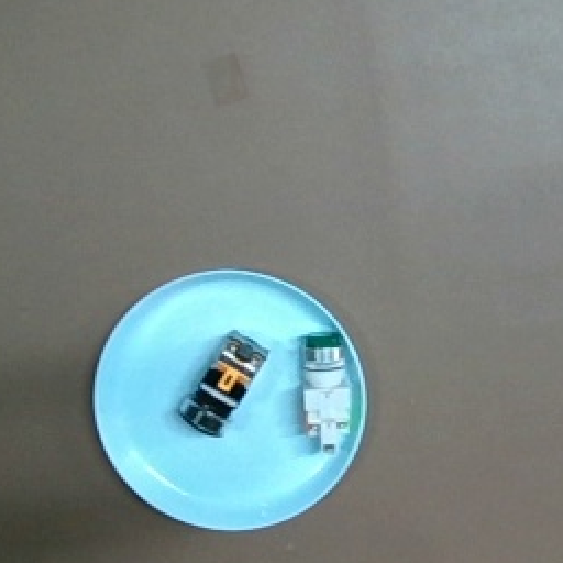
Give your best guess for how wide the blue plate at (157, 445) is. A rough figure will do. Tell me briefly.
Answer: I'd say 189 mm.
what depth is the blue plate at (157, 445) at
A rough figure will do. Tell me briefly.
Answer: The camera is 603 mm from the blue plate at (157, 445).
